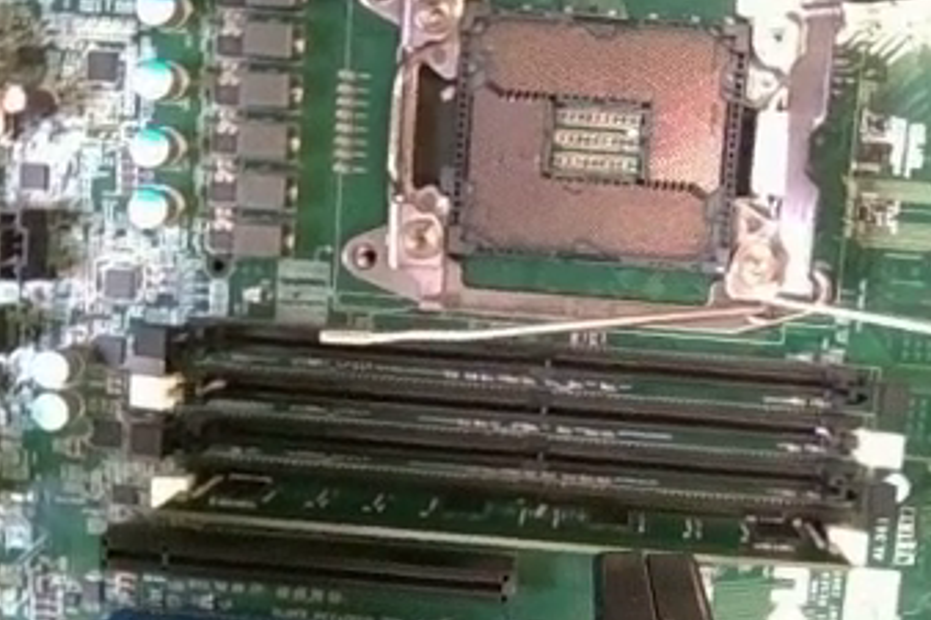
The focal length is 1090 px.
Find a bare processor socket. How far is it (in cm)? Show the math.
Position in the image: (590, 141)
Edges: (394, 123), (807, 149)
Size in the image = √((807 − 394)² + (149 − 123)²) = 414 px
Actual size ≈ 8.5 cm
Depth = focal length × actual size / size in the image = 1090 × 8.5 / 414 = 22.4 cm
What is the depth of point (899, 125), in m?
0.224
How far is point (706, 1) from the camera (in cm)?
22.3
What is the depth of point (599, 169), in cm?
22.7
